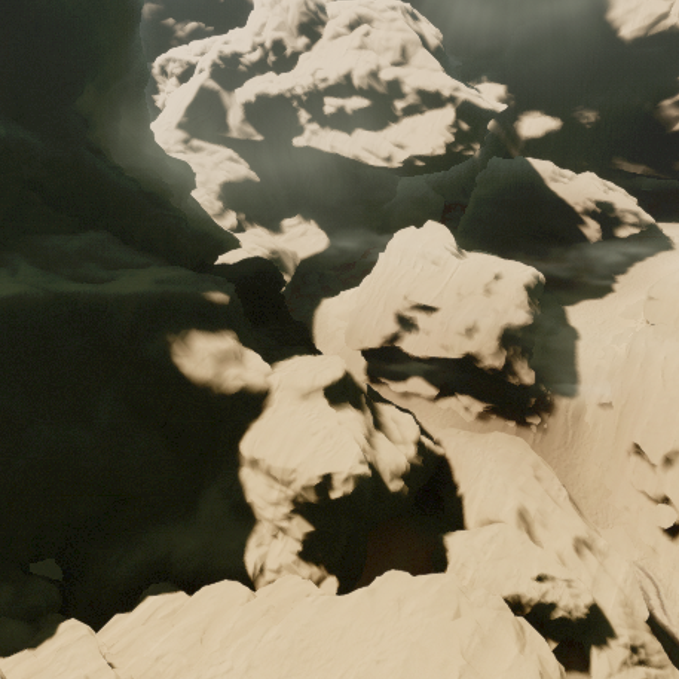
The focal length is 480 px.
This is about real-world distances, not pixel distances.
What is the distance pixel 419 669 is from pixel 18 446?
56.5ft

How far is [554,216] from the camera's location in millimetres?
51986

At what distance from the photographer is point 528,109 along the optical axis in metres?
75.9

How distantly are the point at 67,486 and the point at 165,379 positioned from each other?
601 cm

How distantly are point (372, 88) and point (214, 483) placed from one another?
46.4m

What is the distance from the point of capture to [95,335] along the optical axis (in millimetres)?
23423

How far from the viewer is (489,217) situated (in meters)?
57.0

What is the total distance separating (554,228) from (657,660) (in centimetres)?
4254

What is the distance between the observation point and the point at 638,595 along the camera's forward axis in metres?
21.1

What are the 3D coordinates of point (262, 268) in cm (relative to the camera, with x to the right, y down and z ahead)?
(-537, -496, 3495)

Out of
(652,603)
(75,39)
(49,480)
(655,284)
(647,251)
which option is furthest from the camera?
(647,251)

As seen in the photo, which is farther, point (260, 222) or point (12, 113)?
point (260, 222)

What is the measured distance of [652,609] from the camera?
917 inches

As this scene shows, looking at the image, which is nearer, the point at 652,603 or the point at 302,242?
the point at 652,603

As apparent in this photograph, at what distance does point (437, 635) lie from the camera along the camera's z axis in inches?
564

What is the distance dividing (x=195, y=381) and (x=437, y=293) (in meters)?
22.6

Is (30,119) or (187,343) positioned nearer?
(187,343)

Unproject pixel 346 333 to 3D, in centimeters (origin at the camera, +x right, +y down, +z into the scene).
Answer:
(76, -38, 4009)

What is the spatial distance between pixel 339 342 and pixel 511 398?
16841 millimetres

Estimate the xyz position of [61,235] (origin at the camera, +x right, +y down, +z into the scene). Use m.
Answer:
(-15.33, -5.65, 28.24)

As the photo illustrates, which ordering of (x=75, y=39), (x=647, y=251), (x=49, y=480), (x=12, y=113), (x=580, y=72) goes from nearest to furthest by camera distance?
(x=49, y=480), (x=12, y=113), (x=75, y=39), (x=647, y=251), (x=580, y=72)

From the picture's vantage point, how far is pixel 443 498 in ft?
85.9

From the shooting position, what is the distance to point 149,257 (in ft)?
97.6
